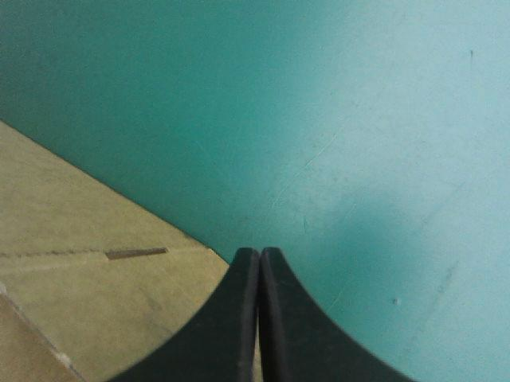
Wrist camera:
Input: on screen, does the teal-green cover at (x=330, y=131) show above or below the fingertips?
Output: Above.
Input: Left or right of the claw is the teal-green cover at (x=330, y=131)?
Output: Right.
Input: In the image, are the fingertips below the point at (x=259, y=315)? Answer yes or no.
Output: No.
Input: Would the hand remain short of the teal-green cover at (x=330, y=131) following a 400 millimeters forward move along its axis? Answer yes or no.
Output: No.
